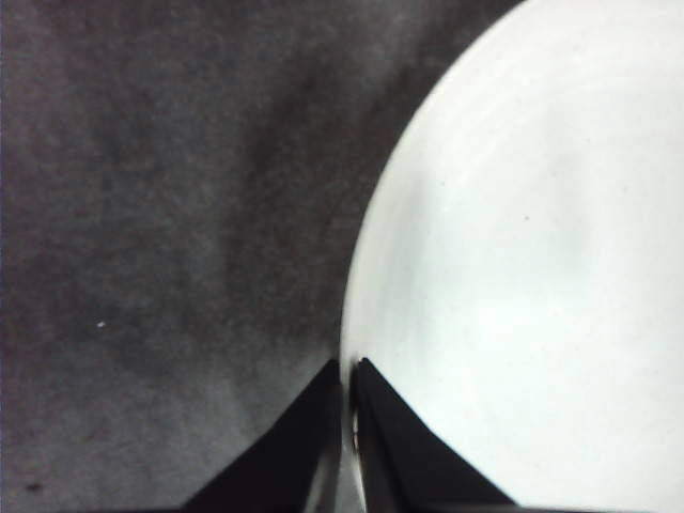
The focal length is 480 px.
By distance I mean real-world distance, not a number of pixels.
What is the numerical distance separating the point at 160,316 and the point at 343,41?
0.090 metres

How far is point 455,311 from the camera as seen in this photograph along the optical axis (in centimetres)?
14.1

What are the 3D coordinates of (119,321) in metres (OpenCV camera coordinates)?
(-0.062, 0.017, 0.130)

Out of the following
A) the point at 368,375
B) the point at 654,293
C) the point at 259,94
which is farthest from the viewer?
the point at 654,293

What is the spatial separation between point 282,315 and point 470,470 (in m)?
0.075

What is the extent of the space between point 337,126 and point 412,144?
1.02 inches

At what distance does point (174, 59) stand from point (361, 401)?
9.7 centimetres

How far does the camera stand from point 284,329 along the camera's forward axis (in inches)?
5.42

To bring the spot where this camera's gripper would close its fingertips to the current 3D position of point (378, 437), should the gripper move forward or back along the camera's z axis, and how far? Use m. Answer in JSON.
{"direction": "back", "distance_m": 0.038}

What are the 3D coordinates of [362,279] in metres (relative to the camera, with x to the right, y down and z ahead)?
(0.003, 0.006, 0.120)

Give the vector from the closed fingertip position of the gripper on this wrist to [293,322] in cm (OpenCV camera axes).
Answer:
(-1.7, -1.1, 1.5)

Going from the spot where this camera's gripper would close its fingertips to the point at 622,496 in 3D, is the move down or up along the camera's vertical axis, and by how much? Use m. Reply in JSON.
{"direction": "down", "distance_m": 0.049}

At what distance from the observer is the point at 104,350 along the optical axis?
5.13 inches

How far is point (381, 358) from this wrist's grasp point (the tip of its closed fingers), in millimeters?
9

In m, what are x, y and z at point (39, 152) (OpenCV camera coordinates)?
(-0.078, -0.026, 0.123)

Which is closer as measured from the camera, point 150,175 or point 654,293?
point 150,175

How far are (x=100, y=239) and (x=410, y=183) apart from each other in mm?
82

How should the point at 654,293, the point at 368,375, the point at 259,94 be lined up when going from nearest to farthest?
the point at 368,375 < the point at 259,94 < the point at 654,293

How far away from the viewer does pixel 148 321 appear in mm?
131

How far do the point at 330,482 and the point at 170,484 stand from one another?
0.203ft

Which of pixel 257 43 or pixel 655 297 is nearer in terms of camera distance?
pixel 257 43

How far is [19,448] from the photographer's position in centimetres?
12.9

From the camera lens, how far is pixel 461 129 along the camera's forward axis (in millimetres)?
127

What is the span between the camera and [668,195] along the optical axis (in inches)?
5.93

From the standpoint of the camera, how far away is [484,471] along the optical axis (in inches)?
5.80

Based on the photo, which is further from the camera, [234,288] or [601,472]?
[601,472]

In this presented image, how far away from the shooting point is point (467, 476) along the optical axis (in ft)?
0.239
